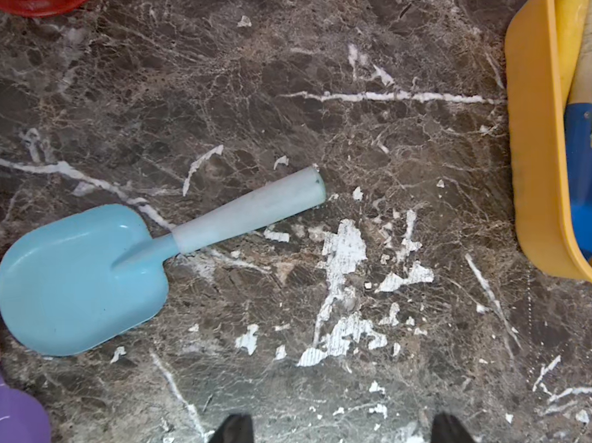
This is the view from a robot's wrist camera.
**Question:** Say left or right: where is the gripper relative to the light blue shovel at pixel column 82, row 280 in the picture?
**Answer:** Right

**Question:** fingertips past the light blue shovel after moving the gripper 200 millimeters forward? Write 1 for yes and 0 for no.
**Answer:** 1

